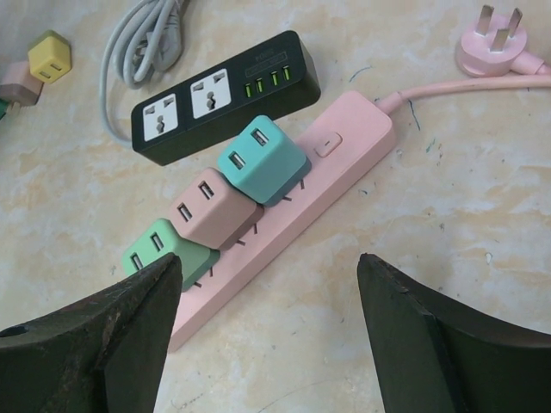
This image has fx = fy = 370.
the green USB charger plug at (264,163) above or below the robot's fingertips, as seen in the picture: above
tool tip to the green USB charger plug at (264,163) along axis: 0.071 m
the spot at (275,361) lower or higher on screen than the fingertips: lower
